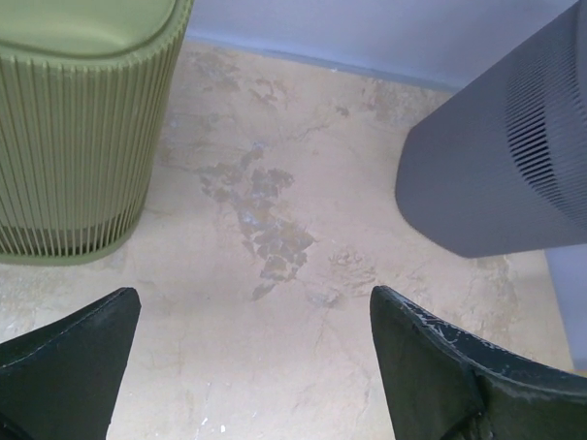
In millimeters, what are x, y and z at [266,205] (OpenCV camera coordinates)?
(-35, -18, 529)

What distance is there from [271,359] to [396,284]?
8.52 inches

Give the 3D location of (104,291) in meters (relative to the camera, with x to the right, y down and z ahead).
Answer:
(-0.193, 0.072, 0.414)

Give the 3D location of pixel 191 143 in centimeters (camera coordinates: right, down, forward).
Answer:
(-12.4, -9.2, 50.3)

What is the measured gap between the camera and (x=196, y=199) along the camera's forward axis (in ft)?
1.599

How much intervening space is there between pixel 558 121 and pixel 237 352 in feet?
1.330

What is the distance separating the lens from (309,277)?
0.530 meters

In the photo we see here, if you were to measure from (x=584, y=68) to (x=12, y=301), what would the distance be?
573 mm

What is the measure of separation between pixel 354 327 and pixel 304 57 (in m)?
0.395

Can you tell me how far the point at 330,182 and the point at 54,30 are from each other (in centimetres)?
45.2

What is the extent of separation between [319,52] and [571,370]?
26.54 inches

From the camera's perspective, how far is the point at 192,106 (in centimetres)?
51.9

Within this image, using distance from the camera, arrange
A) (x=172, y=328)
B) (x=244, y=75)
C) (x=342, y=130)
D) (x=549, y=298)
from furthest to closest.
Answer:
1. (x=549, y=298)
2. (x=342, y=130)
3. (x=244, y=75)
4. (x=172, y=328)

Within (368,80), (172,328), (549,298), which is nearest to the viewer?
(172,328)

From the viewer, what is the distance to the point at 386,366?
0.427ft

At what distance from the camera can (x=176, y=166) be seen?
487 millimetres

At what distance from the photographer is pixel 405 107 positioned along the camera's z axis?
70.0cm

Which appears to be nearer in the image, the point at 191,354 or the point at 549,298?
the point at 191,354

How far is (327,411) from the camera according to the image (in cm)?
49.2

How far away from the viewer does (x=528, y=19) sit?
636mm

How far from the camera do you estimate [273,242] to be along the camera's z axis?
0.519 m

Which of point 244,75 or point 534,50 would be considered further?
point 244,75
